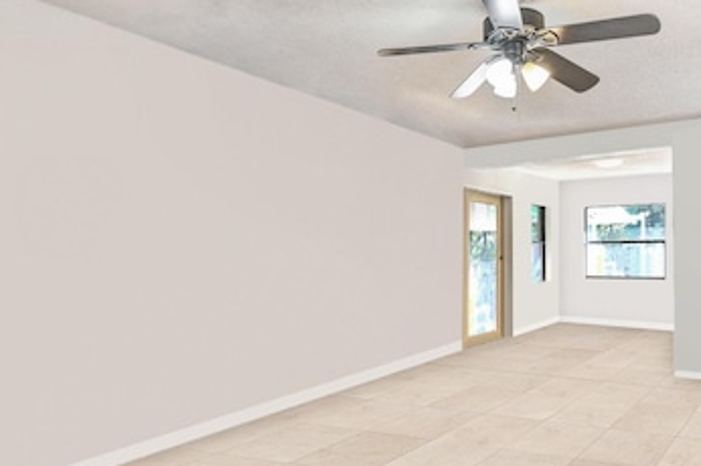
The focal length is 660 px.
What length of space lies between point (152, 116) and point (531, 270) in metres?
6.71

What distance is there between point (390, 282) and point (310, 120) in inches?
73.4

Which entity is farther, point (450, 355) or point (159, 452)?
point (450, 355)

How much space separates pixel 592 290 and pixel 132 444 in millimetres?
8055

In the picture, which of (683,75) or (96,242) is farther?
(683,75)

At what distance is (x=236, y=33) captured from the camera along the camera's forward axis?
3.87 metres

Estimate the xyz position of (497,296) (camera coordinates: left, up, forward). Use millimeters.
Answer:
(-1972, -854, 8638)

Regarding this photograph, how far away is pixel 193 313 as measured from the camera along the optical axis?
4.32 m

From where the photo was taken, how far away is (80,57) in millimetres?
3657

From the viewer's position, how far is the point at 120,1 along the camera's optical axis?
3.40 m

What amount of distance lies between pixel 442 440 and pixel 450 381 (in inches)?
72.0

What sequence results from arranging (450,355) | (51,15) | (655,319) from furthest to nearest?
1. (655,319)
2. (450,355)
3. (51,15)

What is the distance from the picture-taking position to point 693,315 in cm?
587

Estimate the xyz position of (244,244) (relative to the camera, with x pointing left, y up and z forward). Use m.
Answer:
(0.73, -0.08, 4.72)

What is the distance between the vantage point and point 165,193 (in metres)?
4.13

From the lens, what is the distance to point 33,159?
344 cm

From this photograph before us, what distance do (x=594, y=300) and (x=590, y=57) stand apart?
684cm

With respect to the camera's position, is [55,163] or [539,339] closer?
[55,163]

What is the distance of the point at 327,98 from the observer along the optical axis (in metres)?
5.42

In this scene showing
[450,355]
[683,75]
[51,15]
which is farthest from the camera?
[450,355]

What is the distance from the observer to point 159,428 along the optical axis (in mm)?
4095

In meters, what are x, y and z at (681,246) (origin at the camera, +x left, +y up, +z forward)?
(-3.13, -0.13, 5.97)

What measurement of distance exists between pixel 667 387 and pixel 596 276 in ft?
15.7
